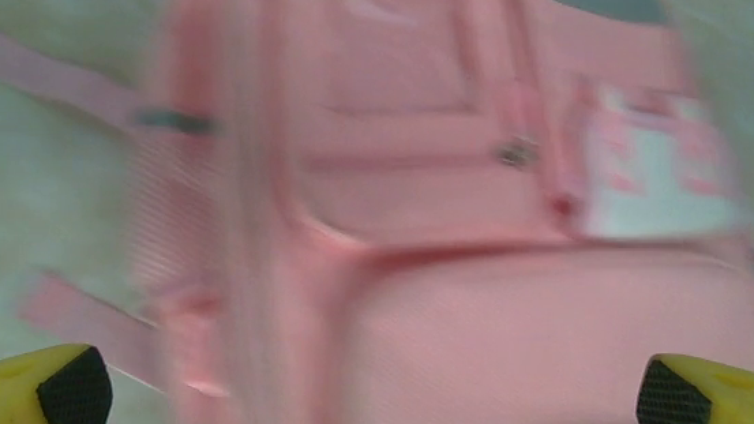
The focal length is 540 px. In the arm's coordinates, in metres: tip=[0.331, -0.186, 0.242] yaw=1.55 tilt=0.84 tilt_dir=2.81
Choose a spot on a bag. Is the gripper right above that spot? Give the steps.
Bag: pixel (436, 194)
Going straight down, the gripper lands at: (266, 372)
Offset right in the picture ≈ 0.065 m
Offset up in the picture ≈ 0.071 m
Picture right, in the arm's axes = (cos(yaw), sin(yaw)) = (cos(1.55), sin(1.55)) = (0.021, 1.000)
Picture up, in the arm's axes = (-sin(yaw), cos(yaw)) = (-1.000, 0.021)
Move = offset right × picture right + offset up × picture up = 0.065 × (0.021, 1.000) + 0.071 × (-1.000, 0.021) = (-0.070, 0.066) m
Target = tip + move = (0.331, -0.186) + (-0.070, 0.066) = (0.261, -0.120) m
Length of the move = √((-0.070)² + 0.066²) = 0.096 m
Lined up (within 0.02 m)? 0.096 ≥ 0.02, so no
